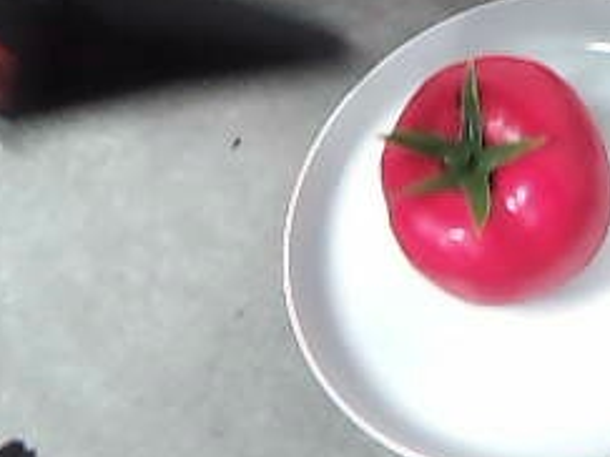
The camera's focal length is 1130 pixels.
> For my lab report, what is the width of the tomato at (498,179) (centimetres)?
roughly 7.3 cm
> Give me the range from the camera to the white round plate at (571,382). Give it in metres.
roughly 0.377 m
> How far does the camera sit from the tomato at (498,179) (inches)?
roughly 13.8 in
